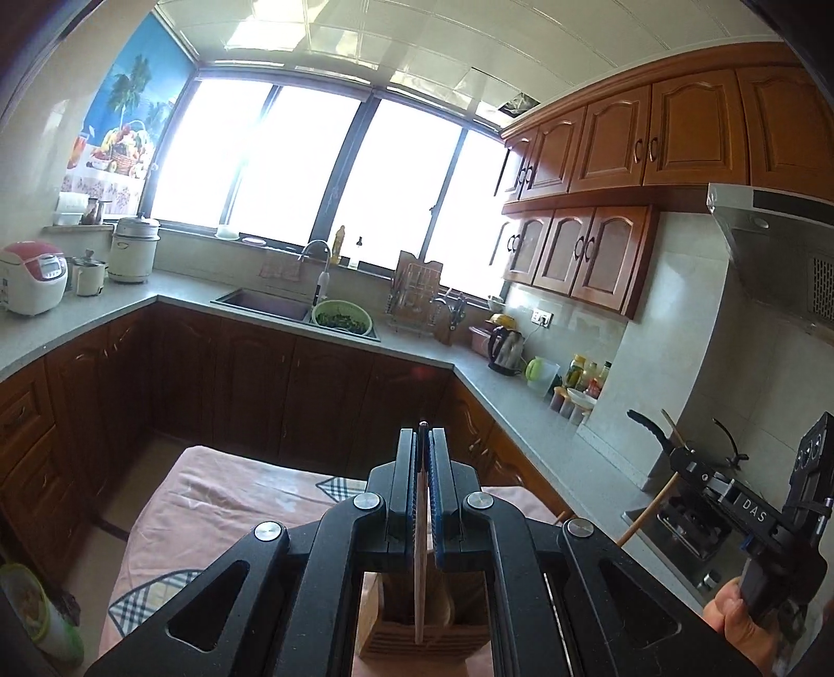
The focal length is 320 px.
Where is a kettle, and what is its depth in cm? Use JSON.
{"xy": [505, 346], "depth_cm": 157.2}
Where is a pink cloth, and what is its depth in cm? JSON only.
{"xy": [212, 497], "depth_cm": 39.6}
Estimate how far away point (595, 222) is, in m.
1.096
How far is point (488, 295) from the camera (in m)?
2.184
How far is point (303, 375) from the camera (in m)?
1.319
